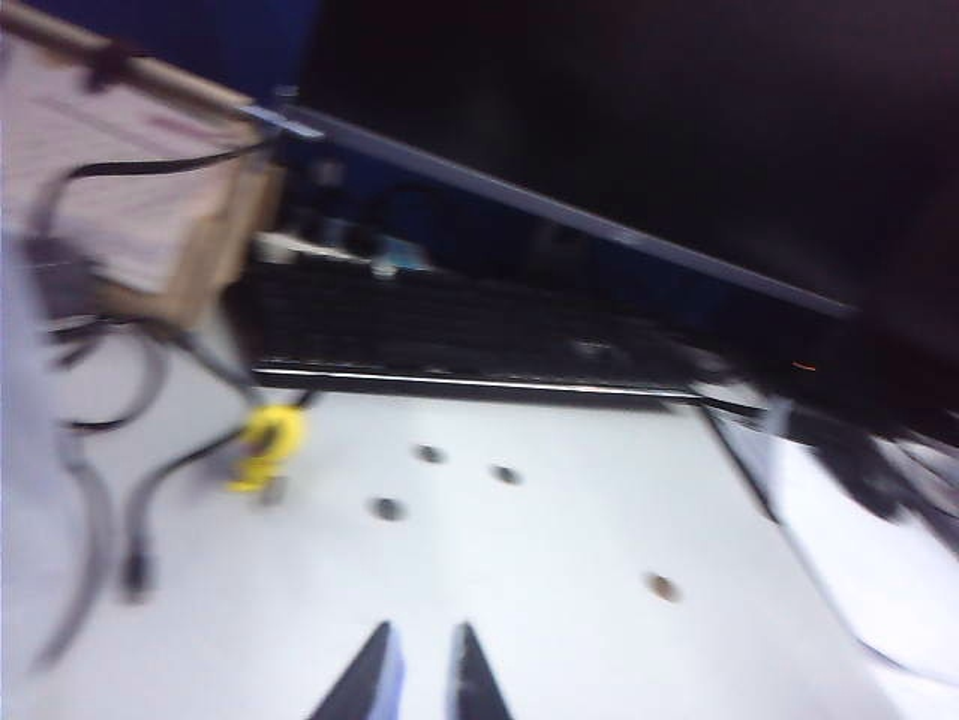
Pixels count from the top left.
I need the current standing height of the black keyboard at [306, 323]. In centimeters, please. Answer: About 4.9 centimetres
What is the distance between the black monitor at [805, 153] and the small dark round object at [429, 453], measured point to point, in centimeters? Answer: About 43.8 centimetres
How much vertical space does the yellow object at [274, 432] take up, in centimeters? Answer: About 4.8 centimetres
